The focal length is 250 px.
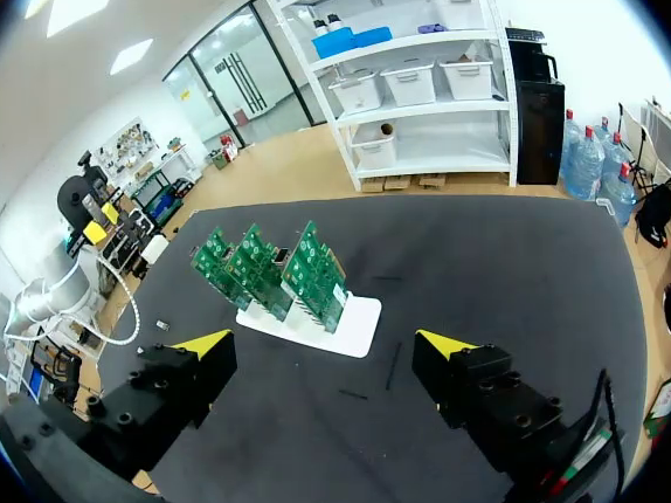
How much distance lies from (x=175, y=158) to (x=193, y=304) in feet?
14.70

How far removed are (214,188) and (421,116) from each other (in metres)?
2.79

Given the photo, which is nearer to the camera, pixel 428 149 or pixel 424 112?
pixel 424 112

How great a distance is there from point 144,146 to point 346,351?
15.245ft

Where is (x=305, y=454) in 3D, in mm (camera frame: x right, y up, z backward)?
(-33, -228, -206)

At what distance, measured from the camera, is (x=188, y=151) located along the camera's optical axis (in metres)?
3.81

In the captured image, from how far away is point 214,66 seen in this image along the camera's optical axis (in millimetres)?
2723

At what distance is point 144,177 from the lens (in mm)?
3002

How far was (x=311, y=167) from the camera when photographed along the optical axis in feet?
7.64

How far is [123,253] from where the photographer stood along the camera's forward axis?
77.93 inches

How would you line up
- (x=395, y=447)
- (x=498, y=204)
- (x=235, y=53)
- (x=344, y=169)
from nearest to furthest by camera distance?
1. (x=395, y=447)
2. (x=498, y=204)
3. (x=344, y=169)
4. (x=235, y=53)

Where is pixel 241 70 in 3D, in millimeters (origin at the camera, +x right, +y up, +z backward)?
(-1416, 2727, -2787)

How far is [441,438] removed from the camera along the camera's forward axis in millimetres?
174

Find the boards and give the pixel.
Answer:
(274, 267)

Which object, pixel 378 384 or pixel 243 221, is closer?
pixel 378 384

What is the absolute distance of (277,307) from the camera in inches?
11.75

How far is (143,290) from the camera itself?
0.58 m

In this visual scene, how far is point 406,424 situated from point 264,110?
4083mm
